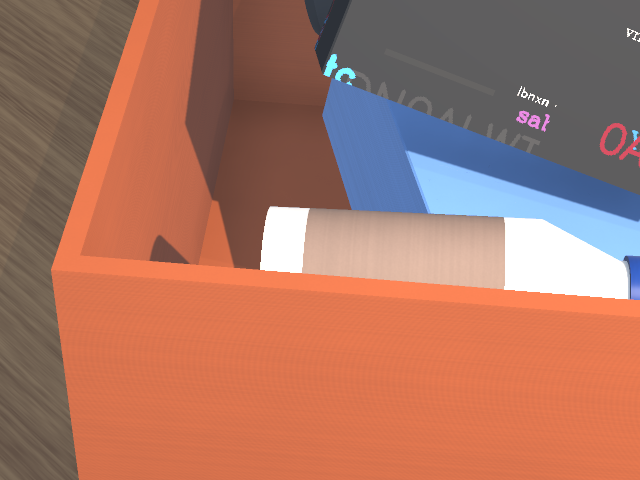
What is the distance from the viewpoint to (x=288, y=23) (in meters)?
0.840

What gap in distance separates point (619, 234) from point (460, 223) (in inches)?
4.60

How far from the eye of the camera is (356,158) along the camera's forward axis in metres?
0.670

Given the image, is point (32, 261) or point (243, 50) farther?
point (243, 50)

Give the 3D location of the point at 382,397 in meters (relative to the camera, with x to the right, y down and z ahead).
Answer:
(0.022, 0.054, 0.474)

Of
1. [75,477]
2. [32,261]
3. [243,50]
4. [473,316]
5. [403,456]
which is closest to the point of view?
[473,316]

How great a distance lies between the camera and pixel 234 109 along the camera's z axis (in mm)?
874

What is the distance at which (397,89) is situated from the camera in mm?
545

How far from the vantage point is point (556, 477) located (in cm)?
49.6

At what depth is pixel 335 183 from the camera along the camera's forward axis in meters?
0.823

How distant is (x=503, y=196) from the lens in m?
0.592

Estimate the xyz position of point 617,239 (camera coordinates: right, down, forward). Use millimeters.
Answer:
(127, 0, 586)

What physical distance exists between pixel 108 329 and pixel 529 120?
0.195 meters

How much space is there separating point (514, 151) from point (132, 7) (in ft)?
1.398

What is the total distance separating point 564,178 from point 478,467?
0.167m

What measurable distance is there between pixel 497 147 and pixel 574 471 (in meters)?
0.176

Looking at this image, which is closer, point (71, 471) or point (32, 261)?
point (71, 471)

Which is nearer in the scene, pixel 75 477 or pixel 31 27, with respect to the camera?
pixel 75 477

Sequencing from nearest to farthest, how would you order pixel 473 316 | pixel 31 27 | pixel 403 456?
pixel 473 316, pixel 403 456, pixel 31 27

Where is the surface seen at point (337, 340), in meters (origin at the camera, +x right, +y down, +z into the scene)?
(0.006, 0.033, 0.457)

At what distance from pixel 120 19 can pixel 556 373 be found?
57.2 cm

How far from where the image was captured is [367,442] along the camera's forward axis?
1.611 feet

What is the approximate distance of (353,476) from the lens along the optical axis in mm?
504
